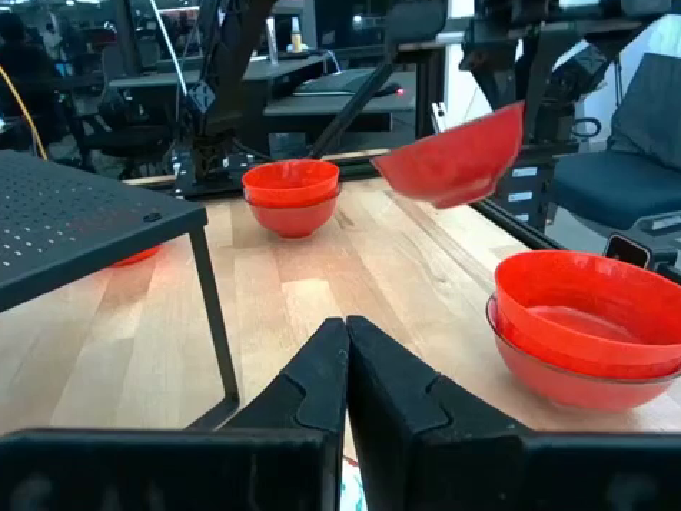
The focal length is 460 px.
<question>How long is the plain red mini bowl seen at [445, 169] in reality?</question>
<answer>9.4 cm</answer>
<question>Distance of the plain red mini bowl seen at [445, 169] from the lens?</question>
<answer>34.0 cm</answer>
